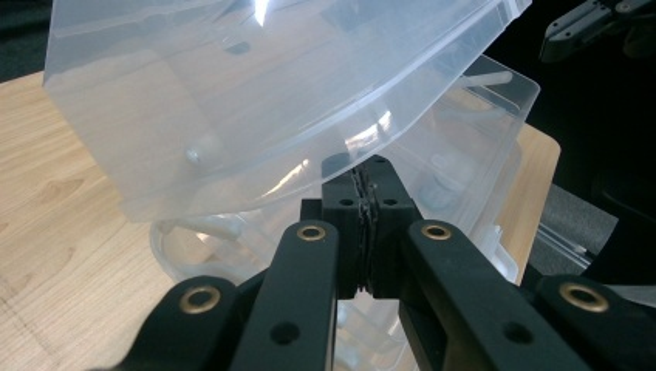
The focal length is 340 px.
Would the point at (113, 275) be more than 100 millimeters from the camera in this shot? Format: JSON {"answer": true}
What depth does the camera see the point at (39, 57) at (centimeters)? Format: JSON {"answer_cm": 135.7}
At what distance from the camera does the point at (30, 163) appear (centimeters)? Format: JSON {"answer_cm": 33.1}
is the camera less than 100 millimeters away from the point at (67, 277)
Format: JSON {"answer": false}
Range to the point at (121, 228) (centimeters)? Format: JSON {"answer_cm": 30.8}
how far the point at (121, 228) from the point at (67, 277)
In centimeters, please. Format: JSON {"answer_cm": 5.6}
